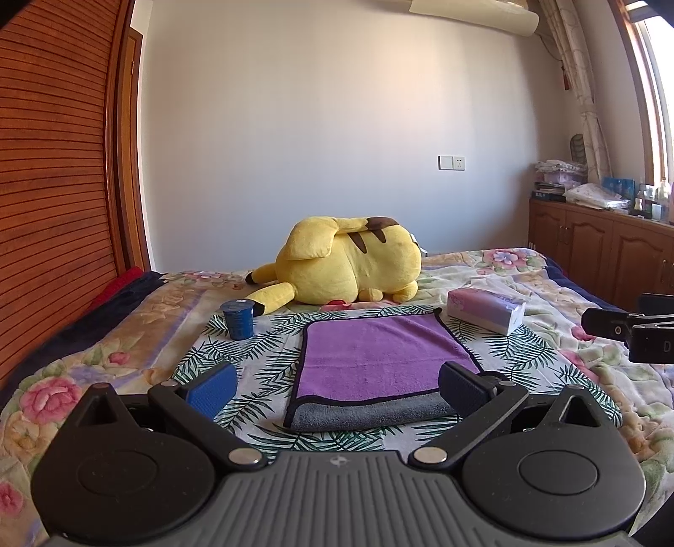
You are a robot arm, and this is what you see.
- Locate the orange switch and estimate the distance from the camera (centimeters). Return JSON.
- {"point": null, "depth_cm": null}
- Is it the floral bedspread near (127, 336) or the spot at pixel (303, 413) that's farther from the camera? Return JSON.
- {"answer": "floral bedspread near (127, 336)"}
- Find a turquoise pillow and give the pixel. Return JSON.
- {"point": null}
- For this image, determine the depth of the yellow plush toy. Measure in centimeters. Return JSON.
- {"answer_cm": 80.0}
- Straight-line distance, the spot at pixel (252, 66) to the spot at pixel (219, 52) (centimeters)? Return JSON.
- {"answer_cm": 25.8}
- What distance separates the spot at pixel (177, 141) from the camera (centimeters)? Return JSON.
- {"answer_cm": 157.6}
